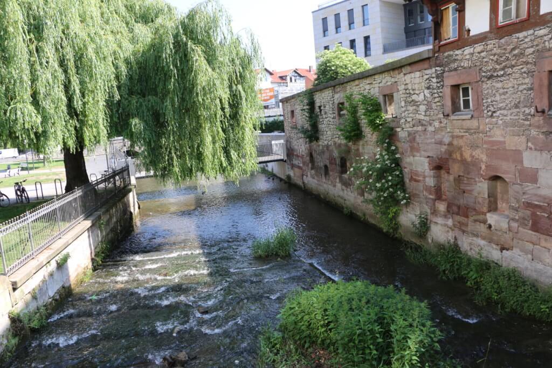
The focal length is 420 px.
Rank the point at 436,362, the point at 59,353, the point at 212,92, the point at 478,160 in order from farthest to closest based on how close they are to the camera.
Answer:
the point at 212,92 > the point at 478,160 > the point at 59,353 > the point at 436,362

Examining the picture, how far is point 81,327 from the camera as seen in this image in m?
8.03

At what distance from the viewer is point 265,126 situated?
1558 inches

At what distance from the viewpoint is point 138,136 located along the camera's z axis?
11750 millimetres

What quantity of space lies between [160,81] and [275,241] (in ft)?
18.3

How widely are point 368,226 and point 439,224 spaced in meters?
3.86

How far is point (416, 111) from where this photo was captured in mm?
11078

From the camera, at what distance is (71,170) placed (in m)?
13.6

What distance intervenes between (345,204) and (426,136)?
245 inches

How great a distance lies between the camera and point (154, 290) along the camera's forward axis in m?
9.69

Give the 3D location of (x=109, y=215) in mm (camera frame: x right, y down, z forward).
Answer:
(-5339, 1004, 13625)

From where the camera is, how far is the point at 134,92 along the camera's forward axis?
12.3m

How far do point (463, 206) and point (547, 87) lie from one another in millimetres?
3311

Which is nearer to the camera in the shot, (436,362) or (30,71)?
(436,362)

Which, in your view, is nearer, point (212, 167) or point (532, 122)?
point (532, 122)

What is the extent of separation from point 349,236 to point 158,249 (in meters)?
5.97

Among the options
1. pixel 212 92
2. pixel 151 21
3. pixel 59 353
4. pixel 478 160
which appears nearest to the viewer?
pixel 59 353

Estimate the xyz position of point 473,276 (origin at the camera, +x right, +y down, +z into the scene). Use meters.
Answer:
(4.13, 1.94, 8.88)

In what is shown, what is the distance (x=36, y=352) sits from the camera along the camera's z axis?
7121 millimetres

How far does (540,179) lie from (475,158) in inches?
69.1

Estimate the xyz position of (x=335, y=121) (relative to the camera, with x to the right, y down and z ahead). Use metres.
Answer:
(2.37, -2.49, 16.91)

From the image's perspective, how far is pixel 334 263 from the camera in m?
11.0

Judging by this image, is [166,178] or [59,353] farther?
[166,178]
